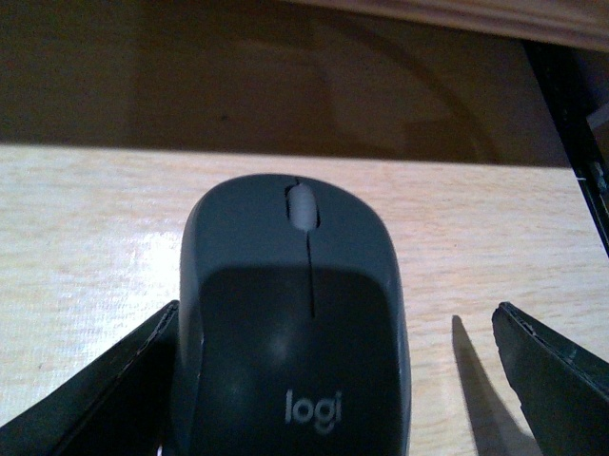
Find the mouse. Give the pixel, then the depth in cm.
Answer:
[290, 332], 7.5 centimeters
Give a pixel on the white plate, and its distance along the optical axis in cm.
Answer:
can't see any white plate
